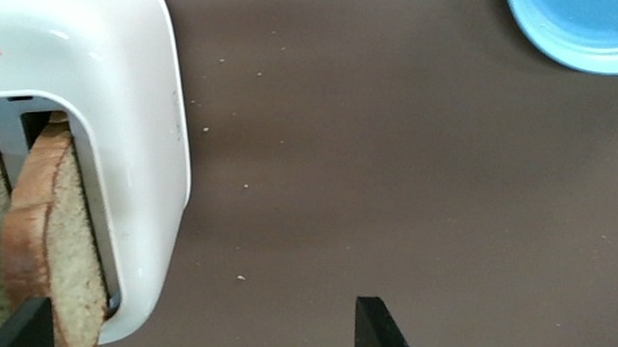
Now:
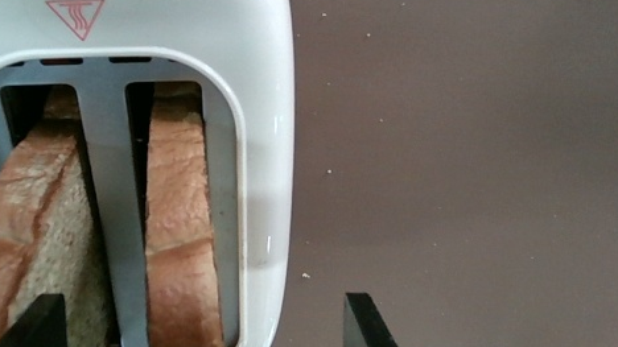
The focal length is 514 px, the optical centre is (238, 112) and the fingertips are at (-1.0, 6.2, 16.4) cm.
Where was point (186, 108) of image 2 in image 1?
[63, 129]
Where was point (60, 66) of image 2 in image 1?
out of view
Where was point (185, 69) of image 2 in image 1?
[53, 103]
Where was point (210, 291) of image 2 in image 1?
[38, 228]
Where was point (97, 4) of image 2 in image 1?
out of view
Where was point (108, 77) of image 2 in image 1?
[9, 110]
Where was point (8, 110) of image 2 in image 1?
out of view
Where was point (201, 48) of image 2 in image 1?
[60, 90]
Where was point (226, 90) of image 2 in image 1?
[78, 115]
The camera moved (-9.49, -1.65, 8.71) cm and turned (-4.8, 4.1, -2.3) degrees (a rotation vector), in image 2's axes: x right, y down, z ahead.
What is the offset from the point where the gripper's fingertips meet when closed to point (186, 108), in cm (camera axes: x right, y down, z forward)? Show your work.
In image 1: (63, 129)
Lens distortion: small
Corrected for the turn = (63, 129) rotated by (4.8, -4.1, 2.3) degrees = (21, 78)
Disparity in x = 21 − 186 = -165 px
Pixels from centre = 21 − 238 = -217 px
Depth = (focal length × move right − pixels from centre × move ahead) ÷ disparity = (514 × (-9.49) − (-217) × 8.71) ÷ (-165) = (-4877.86 − (-1890.07)) ÷ (-165) = -2987.79 ÷ (-165) = 18.1 cm
Right of the camera = (x − centre x) × depth ÷ focal length = (186 − 238) × 18.1 ÷ 514 = -1.8 cm
Down from the camera = (y − centre y) × depth ÷ focal length = (108 − 112) × 18.1 ÷ 514 = -0.1 cm
From the fingertips = (right, down, depth) − fingertips = (-1.8, -0.1, 18.1) − (-1.0, 6.2, 16.4) = (-0.8, -6.3, 1.7) cm
Is that point where the fingertips would close? no
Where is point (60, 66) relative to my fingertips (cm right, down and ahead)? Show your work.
In image 1: out of view, so can't triangulate
Depth by eye ≈ 16.5 cm
Right of the camera = (x − centre x) × depth ÷ focal length = (60 − 238) × 16.5 ÷ 514 = -5.7 cm
Down from the camera = (y − centre y) × depth ÷ focal length = (66 − 112) × 16.5 ÷ 514 = -1.5 cm
From the fingertips = (right, down, depth) − fingertips = (-5.7, -1.5, 16.5) − (-1.0, 6.2, 16.4) = (-4.7, -7.7, 0.1) cm
Is that point where the fingertips would close? no
